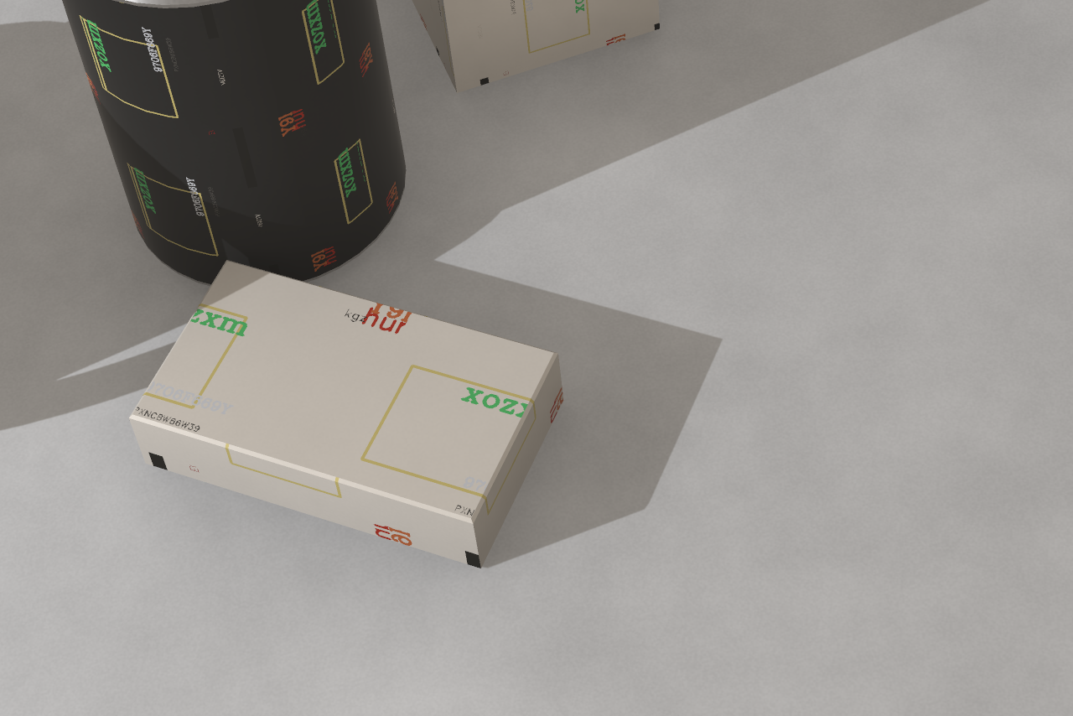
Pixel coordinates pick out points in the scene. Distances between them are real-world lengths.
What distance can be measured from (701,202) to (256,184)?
12.1cm

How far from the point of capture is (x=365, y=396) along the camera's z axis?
1.808ft

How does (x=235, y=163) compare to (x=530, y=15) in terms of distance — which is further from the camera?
(x=530, y=15)

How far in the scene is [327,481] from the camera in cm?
53.9

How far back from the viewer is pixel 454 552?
0.542m

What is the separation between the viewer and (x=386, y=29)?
65.6 cm

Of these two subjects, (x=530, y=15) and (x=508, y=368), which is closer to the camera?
(x=508, y=368)

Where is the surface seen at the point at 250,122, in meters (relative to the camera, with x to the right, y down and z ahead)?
(-0.068, -0.056, 0.546)

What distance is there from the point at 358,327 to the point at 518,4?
0.365 feet

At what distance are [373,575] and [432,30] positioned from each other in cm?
17.4

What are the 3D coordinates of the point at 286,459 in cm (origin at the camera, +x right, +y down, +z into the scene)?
(-5.9, 2.4, 54.2)

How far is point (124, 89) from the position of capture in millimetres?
545

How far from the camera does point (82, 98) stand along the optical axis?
0.648 meters

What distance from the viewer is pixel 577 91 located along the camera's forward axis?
63.5cm

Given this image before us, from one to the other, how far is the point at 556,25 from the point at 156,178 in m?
0.126

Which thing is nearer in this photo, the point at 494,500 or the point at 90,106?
the point at 494,500

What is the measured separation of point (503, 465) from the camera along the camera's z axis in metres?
0.538
